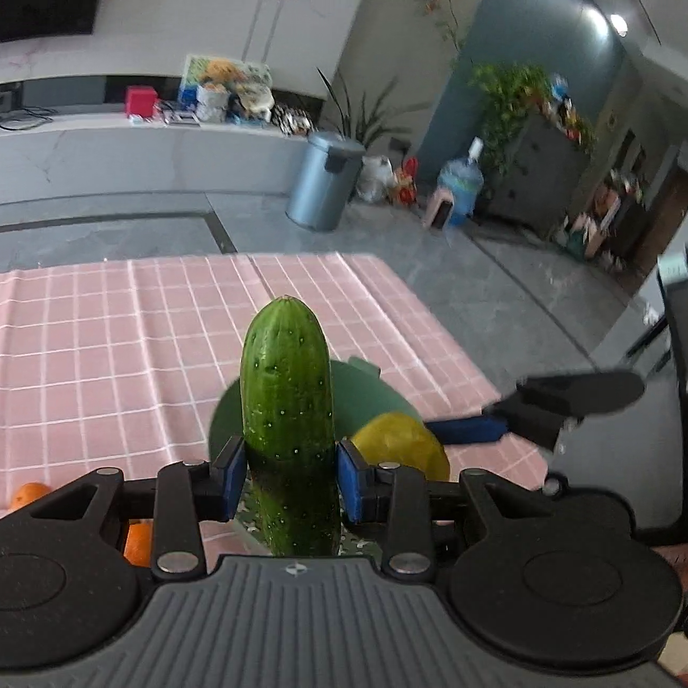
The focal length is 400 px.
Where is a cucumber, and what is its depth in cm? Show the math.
Location: (287, 402)
Endpoints: (242, 430), (333, 424)
Span in pixels = sqrt((333 - 242)^2 + (430 - 424)^2) = 91 px
Real span ≈ 3.2 cm
Distance from the camera = focal length * real span / span in pixels = 400 * 3.2 / 91 = 14.1 cm
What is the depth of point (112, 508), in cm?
7.9
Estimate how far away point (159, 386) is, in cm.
36.2
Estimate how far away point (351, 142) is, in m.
1.38
